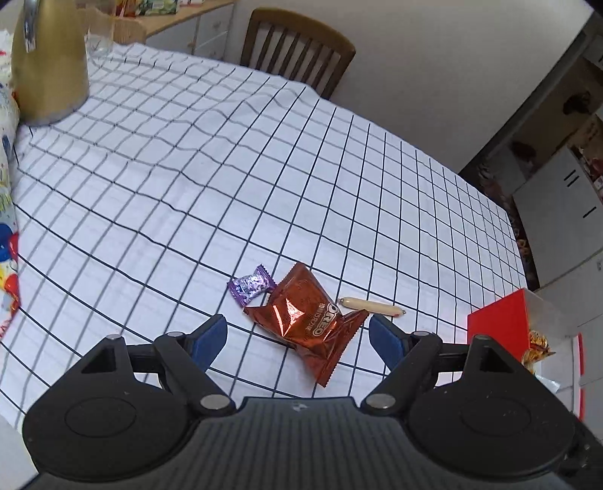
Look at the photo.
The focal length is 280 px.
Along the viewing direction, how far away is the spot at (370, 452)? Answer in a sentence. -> In camera coordinates, the spot at (370, 452) has a depth of 43 mm.
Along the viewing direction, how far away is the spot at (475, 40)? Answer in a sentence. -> In camera coordinates, the spot at (475, 40) has a depth of 676 mm.
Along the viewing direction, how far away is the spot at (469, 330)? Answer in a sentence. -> In camera coordinates, the spot at (469, 330) has a depth of 339 mm.
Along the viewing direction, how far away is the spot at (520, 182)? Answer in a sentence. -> In camera coordinates, the spot at (520, 182) has a depth of 1919 mm.
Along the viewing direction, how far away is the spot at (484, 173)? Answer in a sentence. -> In camera coordinates, the spot at (484, 173) has a depth of 2215 mm.
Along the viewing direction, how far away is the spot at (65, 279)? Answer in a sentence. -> In camera coordinates, the spot at (65, 279) has a depth of 208 mm.
